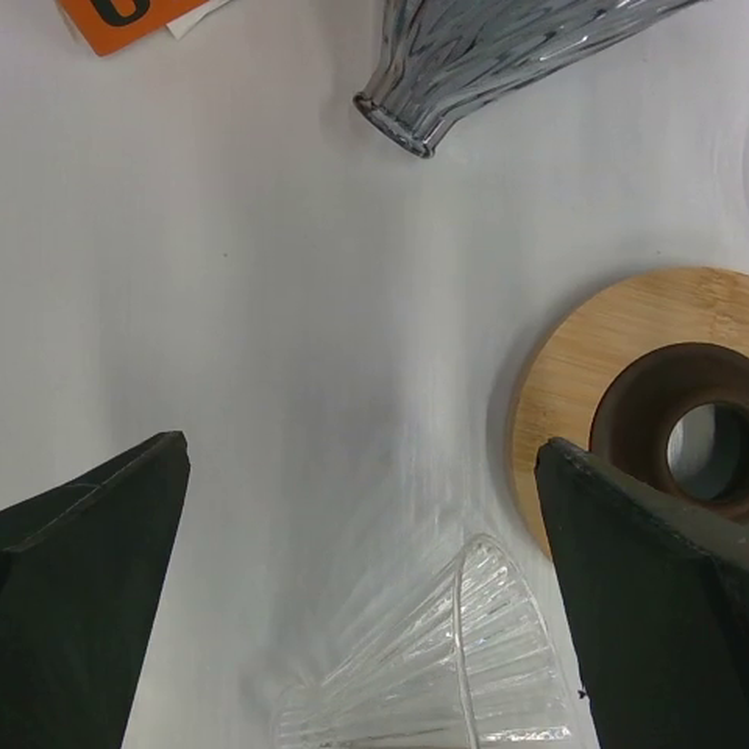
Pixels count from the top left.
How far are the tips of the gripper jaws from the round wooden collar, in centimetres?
About 11.7 cm
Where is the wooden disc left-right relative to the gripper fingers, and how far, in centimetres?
Right by 9.8 cm
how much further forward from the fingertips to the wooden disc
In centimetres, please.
About 6.4 cm
